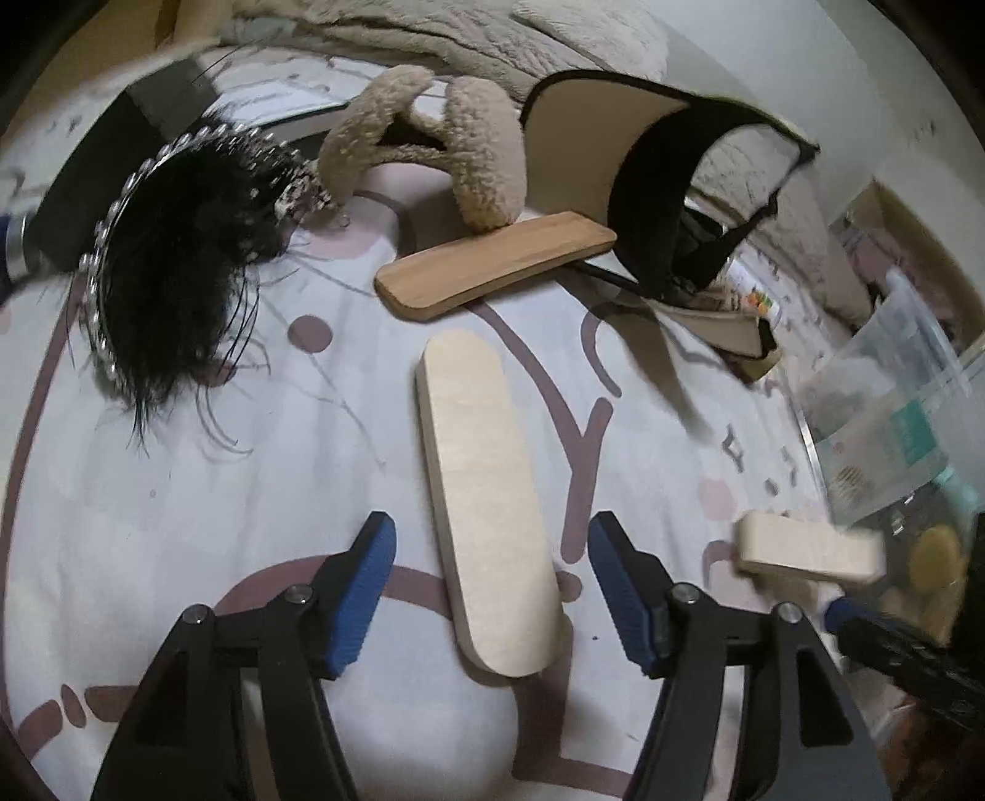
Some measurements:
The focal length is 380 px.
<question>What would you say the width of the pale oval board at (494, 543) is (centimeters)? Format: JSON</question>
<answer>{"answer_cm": 4}</answer>
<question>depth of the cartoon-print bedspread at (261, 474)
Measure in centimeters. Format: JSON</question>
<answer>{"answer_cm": 11}</answer>
